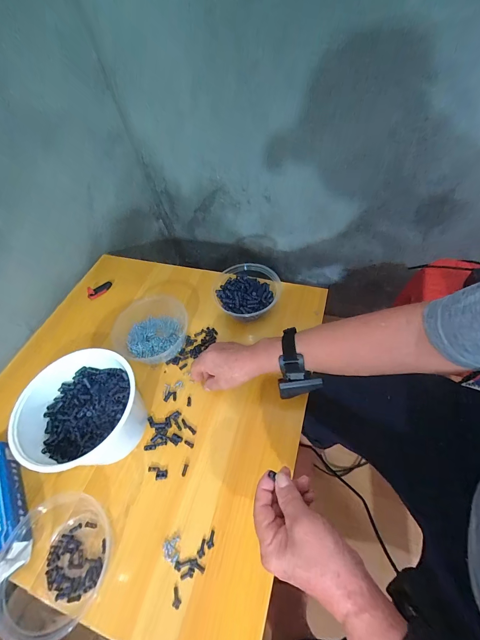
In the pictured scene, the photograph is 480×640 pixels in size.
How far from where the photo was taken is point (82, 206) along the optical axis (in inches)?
27.41

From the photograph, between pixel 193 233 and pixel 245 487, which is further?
pixel 193 233

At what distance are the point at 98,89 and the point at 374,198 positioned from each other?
74.1 centimetres

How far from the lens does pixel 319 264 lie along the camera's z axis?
0.963 metres

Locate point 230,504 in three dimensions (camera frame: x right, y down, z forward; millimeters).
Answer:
(-13, 263, 404)

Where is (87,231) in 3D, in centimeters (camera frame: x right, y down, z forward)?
(-38.7, -22.7, 72.1)

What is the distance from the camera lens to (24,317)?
2.015 feet

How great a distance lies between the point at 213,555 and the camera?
0.372 m

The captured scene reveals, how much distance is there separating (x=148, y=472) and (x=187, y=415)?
0.321ft

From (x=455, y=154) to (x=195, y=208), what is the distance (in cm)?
68.9

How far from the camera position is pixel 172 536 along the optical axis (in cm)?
38.5

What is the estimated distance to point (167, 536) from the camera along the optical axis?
1.267ft

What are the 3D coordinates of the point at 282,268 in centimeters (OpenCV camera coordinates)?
(15.7, -18.8, 102.1)

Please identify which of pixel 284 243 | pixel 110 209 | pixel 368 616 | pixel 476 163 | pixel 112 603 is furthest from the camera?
pixel 284 243

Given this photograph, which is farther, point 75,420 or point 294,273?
point 294,273

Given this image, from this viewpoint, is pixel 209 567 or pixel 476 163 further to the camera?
pixel 476 163

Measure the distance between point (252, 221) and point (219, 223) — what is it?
115 millimetres

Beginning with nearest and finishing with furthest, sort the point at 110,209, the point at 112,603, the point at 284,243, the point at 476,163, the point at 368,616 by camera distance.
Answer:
the point at 368,616 → the point at 112,603 → the point at 476,163 → the point at 110,209 → the point at 284,243

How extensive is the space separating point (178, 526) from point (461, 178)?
92.2 centimetres

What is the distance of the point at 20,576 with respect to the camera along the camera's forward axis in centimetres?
37.8

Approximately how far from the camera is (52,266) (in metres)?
0.659

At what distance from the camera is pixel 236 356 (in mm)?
436

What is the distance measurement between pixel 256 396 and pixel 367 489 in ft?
1.958
